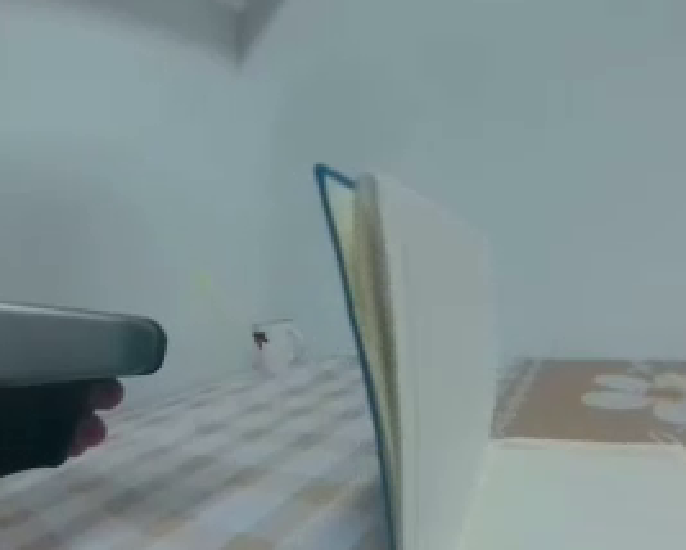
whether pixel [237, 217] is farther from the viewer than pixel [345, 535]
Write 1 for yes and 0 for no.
1
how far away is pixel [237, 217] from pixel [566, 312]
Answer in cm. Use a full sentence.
The real-world distance between pixel [566, 312] and pixel [237, 217] is approximately 65.7 cm.
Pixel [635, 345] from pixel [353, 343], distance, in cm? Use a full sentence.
The actual distance between pixel [635, 345] and pixel [353, 343] is close to 49.1 cm.
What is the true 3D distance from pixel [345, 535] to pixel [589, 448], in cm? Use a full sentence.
A straight line from pixel [345, 535] to pixel [589, 448] would be 18.8 cm long.
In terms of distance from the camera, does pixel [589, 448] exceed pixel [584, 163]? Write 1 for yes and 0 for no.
0
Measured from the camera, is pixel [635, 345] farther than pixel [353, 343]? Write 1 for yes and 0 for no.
0
